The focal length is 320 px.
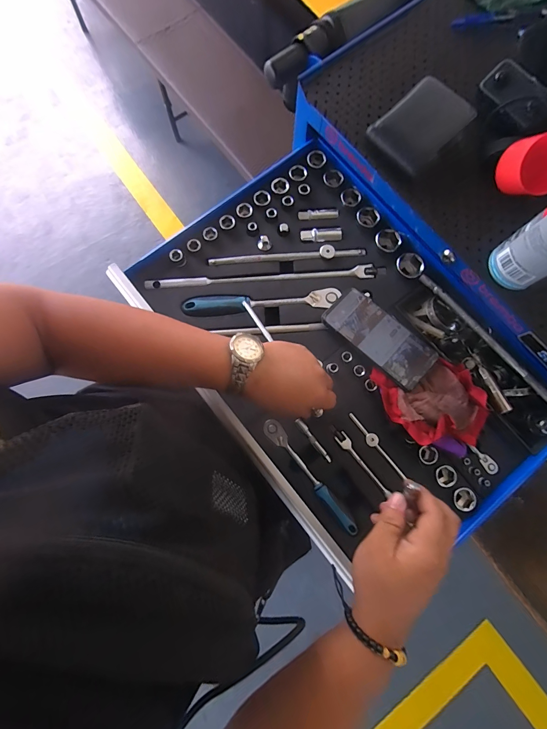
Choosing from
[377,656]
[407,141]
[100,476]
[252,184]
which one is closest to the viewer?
[100,476]

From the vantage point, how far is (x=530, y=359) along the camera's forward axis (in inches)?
17.24

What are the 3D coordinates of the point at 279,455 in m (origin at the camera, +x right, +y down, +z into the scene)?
(0.009, 0.128, 0.450)

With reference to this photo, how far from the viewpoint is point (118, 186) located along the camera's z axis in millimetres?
1524

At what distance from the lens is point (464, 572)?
123.0 cm

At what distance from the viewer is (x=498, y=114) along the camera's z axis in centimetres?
42.3

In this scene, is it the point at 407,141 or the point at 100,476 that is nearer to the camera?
the point at 100,476

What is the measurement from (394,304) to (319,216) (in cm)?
18.6

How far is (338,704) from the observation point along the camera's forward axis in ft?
0.88

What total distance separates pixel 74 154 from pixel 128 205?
423mm

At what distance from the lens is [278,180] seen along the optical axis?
0.51 metres

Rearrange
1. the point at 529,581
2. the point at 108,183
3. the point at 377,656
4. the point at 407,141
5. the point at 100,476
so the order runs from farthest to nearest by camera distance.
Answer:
the point at 108,183 → the point at 529,581 → the point at 407,141 → the point at 377,656 → the point at 100,476

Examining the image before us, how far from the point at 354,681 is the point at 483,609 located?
1.32m

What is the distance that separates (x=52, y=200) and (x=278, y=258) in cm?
162.2

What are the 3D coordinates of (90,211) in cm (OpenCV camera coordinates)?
(-86.9, -72.5, 152.1)

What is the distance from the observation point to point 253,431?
0.45 metres

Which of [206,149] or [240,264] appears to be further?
[206,149]

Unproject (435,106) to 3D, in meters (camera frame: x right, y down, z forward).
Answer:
(0.210, -0.335, 0.416)

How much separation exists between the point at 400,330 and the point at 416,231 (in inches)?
6.47

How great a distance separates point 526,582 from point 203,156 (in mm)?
2236

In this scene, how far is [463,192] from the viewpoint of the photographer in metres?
0.43

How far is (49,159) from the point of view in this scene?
1640 millimetres
